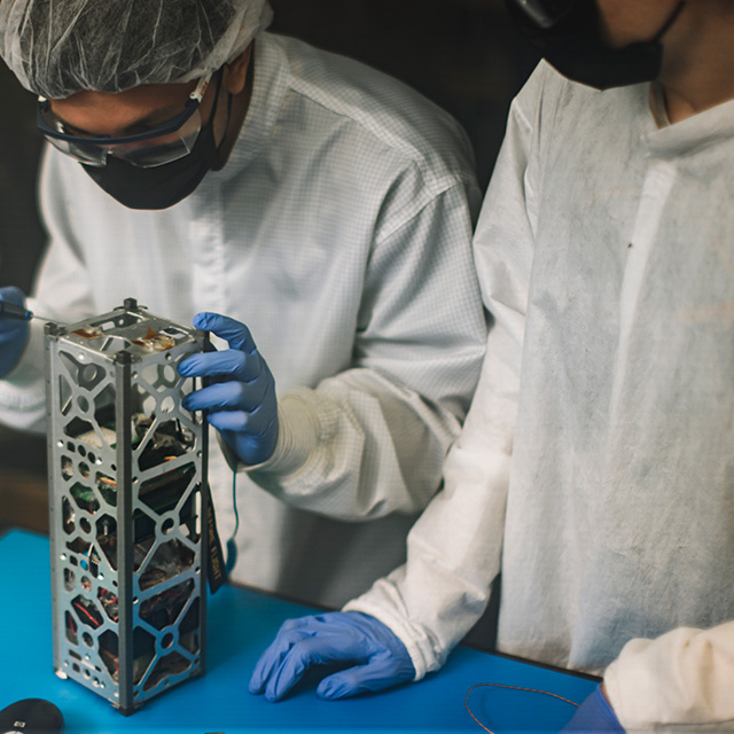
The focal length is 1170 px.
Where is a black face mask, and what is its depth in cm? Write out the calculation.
Position in the image: (162, 176)
Opposite edges: (111, 195), (225, 139)
Span in pixels = sqrt((225 - 111)^2 + (195 - 139)^2) = 127 px
True span: about 12.6 cm
Depth = focal length * true span / span in pixels = 1170 * 12.6 / 127 = 116.1 cm
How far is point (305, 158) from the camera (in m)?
1.231
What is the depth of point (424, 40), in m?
1.151
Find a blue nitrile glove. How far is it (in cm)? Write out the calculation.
Position in the image: (333, 649)
Opposite edges: (257, 662), (406, 650)
Span in pixels = sqrt((406 - 257)^2 + (662 - 650)^2) = 149 px
True span: about 14.2 cm
Depth = focal length * true span / span in pixels = 1170 * 14.2 / 149 = 111.5 cm
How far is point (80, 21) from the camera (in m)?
1.055
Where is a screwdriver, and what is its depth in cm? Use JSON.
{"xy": [14, 310], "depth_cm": 118.0}
